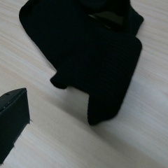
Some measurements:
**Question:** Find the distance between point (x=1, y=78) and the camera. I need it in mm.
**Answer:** 194 mm

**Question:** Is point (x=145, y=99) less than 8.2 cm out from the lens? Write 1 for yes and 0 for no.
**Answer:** 0

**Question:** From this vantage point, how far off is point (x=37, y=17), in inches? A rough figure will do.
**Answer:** 9 in

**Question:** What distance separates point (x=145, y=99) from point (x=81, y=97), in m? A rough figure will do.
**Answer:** 0.07 m

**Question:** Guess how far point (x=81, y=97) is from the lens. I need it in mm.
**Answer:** 175 mm

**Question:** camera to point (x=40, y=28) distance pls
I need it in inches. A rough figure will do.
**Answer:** 9 in

